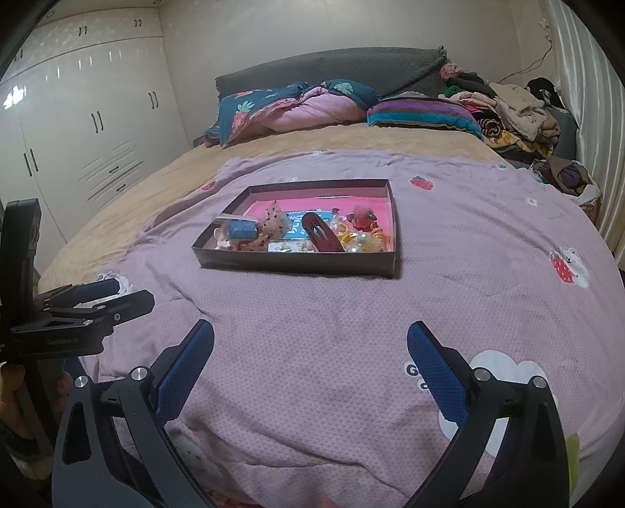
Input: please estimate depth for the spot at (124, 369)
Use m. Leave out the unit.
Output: 0.225
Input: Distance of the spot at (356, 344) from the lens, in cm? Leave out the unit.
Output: 22.3
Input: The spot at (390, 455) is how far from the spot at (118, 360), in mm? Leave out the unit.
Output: 354
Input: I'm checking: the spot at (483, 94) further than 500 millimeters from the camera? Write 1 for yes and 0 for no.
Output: 1
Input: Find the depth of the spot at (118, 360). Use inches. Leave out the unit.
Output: 9.3
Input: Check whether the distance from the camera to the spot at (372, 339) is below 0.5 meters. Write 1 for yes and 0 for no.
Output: 1
